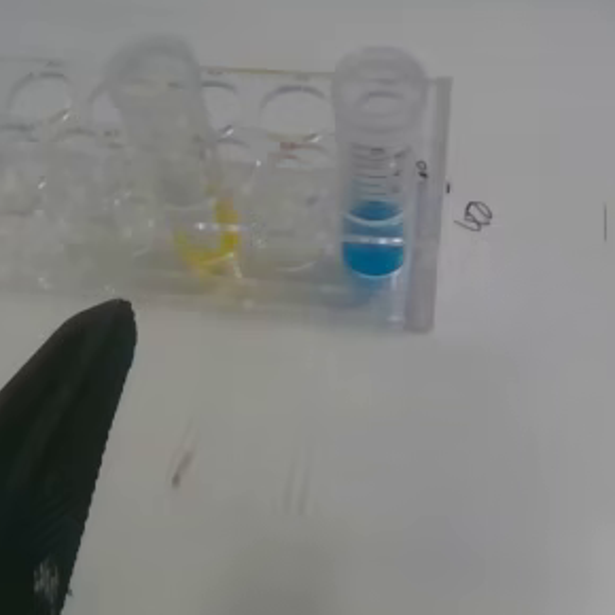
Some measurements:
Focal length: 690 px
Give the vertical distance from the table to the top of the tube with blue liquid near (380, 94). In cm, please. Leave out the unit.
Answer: 11.8
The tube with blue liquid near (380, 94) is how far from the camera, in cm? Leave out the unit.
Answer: 22.0
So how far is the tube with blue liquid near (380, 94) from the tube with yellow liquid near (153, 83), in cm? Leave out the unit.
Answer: 7.6
